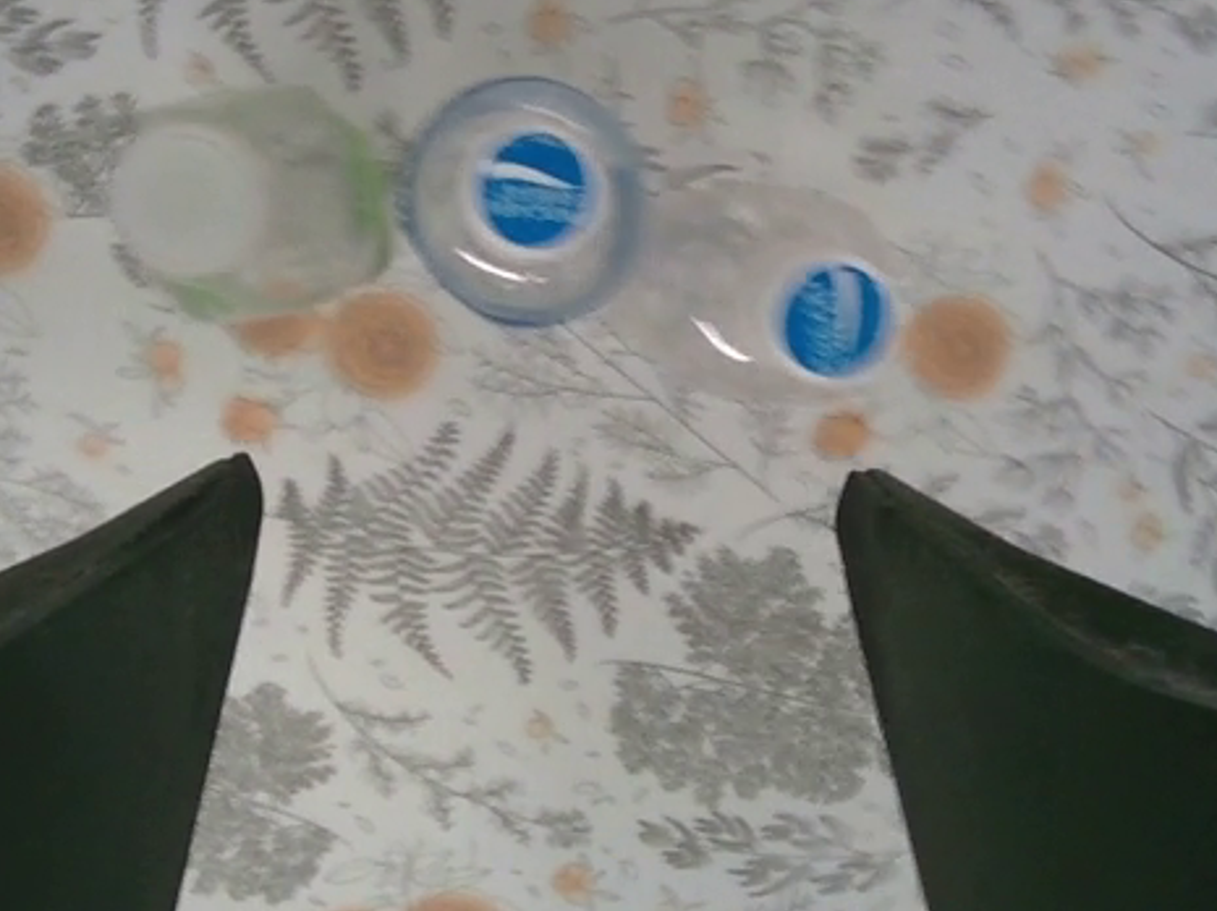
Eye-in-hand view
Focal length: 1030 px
If this photo were flipped left-to-right, would the blue-printed cap at pixel (836, 318) appear to the left or right of the whitish cap at pixel (202, 200)?
Answer: Left.
If the image were flipped so that up becomes down, which side of the whitish cap at pixel (202, 200) would the blue-printed cap at pixel (836, 318) be on, left or right?
Answer: Right.
